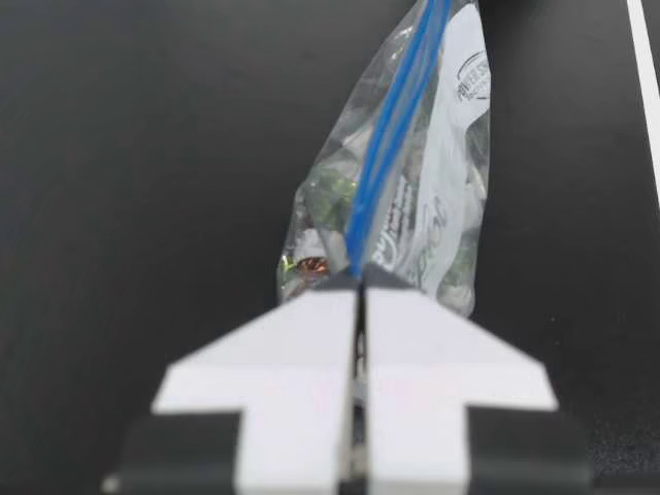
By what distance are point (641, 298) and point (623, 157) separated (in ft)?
0.31

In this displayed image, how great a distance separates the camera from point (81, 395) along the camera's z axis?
250 millimetres

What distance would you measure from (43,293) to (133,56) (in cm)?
16.1

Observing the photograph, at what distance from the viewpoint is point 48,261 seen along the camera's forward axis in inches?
11.20

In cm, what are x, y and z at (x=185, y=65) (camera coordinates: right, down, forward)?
(-9.4, -10.1, 37.3)

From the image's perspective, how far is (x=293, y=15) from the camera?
1.353ft

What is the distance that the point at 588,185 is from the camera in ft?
1.15

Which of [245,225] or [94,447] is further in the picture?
[245,225]

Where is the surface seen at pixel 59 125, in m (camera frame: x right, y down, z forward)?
(-0.148, -0.061, 0.335)

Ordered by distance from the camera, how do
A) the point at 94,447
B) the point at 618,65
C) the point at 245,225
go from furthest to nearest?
the point at 618,65 > the point at 245,225 > the point at 94,447

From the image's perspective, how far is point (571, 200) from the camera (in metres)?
0.34

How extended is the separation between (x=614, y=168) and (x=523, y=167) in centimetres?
5.2

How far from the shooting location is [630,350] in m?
0.29

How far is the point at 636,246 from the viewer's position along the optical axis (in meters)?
0.33

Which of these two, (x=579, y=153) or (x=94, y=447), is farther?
(x=579, y=153)

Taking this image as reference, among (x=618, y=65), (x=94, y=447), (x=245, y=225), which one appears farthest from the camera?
(x=618, y=65)

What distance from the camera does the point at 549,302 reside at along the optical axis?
0.30m

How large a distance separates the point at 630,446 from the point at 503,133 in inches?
7.06

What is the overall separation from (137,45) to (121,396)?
21.8cm

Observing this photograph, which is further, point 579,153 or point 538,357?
point 579,153

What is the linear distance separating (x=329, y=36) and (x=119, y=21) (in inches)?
4.94

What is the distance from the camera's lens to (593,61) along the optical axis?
1.375ft

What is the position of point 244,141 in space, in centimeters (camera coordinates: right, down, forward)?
(-5.5, -5.3, 34.1)
